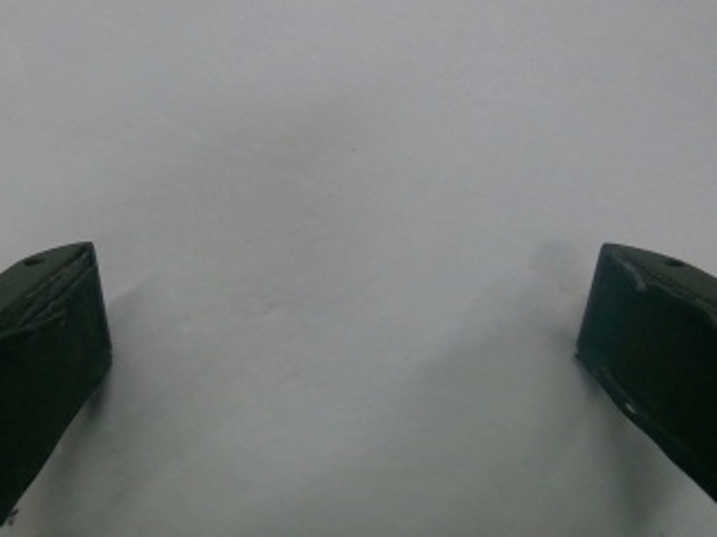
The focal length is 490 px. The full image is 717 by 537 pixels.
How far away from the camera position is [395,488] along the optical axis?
0.288 ft

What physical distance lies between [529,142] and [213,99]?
3.08 inches

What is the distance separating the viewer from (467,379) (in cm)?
9.7

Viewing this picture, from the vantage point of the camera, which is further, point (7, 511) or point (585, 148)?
point (585, 148)

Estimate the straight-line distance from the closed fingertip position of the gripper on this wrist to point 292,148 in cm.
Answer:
3.9

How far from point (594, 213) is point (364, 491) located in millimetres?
79

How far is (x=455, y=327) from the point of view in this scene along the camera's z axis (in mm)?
101

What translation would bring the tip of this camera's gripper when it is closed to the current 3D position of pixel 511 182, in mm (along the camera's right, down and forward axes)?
(36, -28, 3)

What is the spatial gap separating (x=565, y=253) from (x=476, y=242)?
19 mm

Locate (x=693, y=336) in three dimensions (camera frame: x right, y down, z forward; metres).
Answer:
(0.045, 0.009, 0.070)

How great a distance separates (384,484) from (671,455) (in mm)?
44

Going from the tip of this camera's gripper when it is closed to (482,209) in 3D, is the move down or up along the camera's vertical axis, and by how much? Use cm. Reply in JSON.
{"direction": "up", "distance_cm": 2.1}

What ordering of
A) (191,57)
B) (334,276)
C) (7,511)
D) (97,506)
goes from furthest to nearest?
1. (191,57)
2. (334,276)
3. (97,506)
4. (7,511)

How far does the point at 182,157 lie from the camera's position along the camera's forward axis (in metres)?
0.111

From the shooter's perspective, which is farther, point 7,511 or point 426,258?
point 426,258

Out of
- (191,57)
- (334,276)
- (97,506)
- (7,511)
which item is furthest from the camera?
(191,57)

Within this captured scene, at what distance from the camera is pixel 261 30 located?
129 millimetres

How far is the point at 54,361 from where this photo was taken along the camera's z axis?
6.6 centimetres

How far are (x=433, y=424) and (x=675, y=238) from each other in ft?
0.230

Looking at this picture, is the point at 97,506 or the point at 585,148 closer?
the point at 97,506

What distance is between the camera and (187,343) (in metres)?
0.094

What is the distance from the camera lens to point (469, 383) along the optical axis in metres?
0.097

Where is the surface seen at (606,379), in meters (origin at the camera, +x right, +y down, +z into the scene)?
(0.041, 0.019, 0.086)

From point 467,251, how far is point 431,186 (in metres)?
0.018

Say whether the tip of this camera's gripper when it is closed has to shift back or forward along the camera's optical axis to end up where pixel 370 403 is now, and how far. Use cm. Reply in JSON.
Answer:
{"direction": "back", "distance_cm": 2.1}

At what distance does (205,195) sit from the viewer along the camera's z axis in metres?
0.108

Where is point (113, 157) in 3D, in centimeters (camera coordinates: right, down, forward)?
(-5.8, -2.6, 11.0)
